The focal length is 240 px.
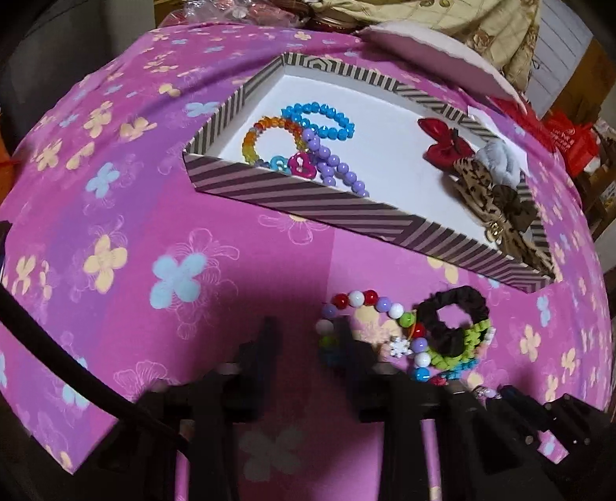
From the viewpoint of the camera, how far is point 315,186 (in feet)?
0.428

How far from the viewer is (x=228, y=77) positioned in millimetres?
243

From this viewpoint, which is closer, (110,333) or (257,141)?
(110,333)

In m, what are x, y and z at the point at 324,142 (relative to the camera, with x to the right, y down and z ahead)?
(0.014, -0.096, 0.201)

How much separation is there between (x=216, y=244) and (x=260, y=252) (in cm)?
2.9

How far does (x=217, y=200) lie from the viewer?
6.27 inches

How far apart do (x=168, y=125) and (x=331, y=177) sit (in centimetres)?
17.6

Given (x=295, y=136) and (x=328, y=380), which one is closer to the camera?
(x=328, y=380)

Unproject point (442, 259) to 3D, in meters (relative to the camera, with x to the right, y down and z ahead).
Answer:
(0.102, 0.006, 0.163)

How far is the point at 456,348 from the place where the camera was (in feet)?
0.385

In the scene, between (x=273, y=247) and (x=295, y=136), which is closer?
(x=273, y=247)

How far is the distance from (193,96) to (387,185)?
0.237m

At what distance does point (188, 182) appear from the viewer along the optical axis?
163mm

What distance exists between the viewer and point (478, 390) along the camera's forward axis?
12.1 cm

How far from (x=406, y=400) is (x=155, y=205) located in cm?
18.7

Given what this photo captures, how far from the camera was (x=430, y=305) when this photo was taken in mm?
134

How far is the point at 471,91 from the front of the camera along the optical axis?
404mm
